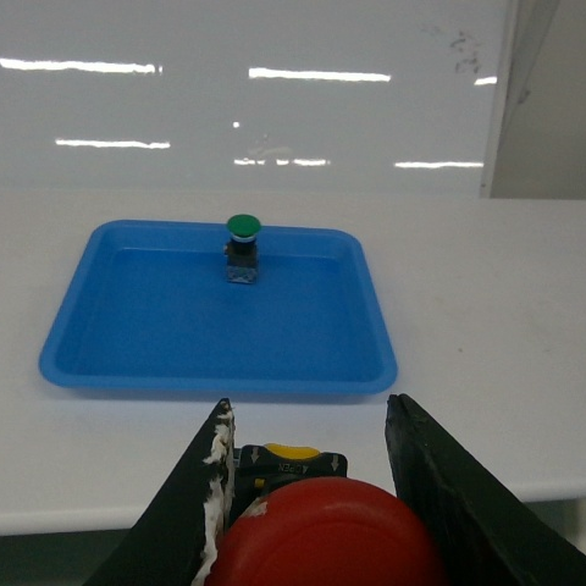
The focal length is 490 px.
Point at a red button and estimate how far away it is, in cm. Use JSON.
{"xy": [321, 534], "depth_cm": 7.1}
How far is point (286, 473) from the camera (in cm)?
10.9
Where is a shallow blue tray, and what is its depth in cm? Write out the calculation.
Pixel: (162, 368)
Endpoints: (61, 304), (382, 314)
Size in pixels = sqrt((382 - 61)^2 + (314 - 304)^2) = 321 px
Physical size: about 33.0 cm
Depth = focal length * physical size / size in pixels = 490 * 33.0 / 321 = 50.4 cm
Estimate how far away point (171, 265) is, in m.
0.601
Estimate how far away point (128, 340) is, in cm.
50.2
